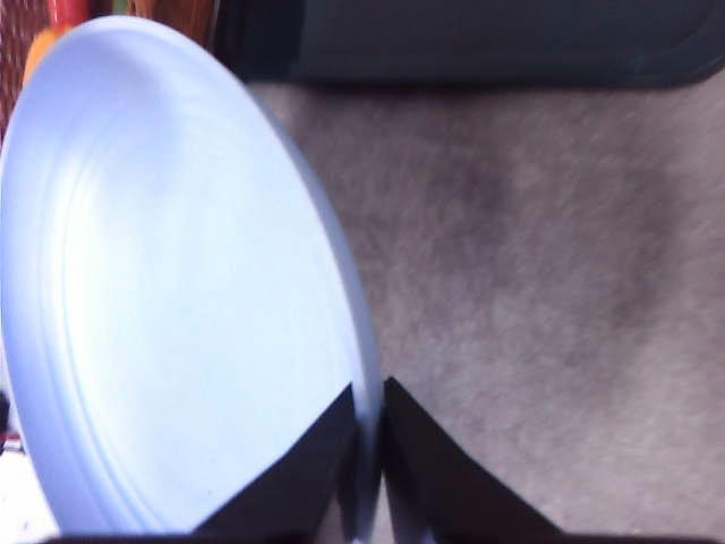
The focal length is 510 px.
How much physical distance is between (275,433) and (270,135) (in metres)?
0.092

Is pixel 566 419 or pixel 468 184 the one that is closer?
pixel 566 419

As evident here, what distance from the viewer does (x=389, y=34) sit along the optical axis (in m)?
0.239

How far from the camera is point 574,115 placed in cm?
19.2

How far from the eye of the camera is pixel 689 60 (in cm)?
16.6

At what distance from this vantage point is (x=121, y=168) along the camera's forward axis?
0.185m

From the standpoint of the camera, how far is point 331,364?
132mm

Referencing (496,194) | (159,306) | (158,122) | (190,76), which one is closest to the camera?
(190,76)

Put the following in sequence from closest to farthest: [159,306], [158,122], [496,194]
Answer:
1. [158,122]
2. [159,306]
3. [496,194]

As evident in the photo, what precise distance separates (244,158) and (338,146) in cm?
12.3

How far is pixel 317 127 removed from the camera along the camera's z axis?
0.877 feet

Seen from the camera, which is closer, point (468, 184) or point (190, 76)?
point (190, 76)

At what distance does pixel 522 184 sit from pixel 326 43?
130 mm

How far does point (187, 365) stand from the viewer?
0.595ft

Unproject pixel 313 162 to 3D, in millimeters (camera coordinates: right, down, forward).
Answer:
(-31, -57, 267)

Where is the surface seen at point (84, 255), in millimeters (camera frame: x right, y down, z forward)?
(-118, -6, 211)

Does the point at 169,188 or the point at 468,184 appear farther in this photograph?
the point at 468,184

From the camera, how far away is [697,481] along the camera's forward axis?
165 millimetres

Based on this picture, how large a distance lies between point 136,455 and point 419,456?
163 mm

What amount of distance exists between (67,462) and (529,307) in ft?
0.649

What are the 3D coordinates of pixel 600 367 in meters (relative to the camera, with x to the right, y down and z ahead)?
(0.082, 0.035, 0.184)

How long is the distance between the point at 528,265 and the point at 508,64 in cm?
8.0

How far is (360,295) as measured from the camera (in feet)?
0.322
